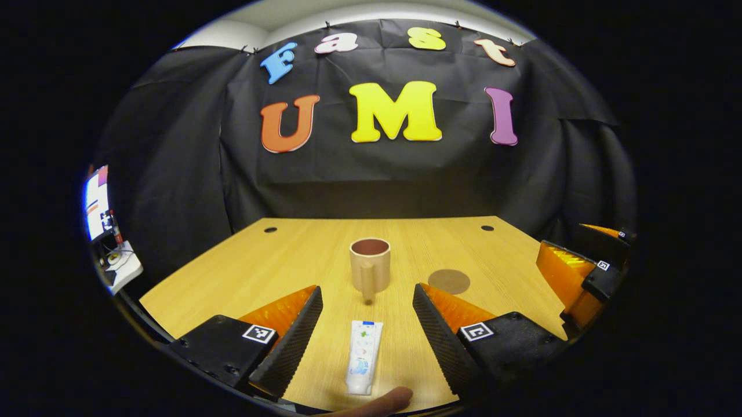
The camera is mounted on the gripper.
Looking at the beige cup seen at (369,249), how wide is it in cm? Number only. 6.1
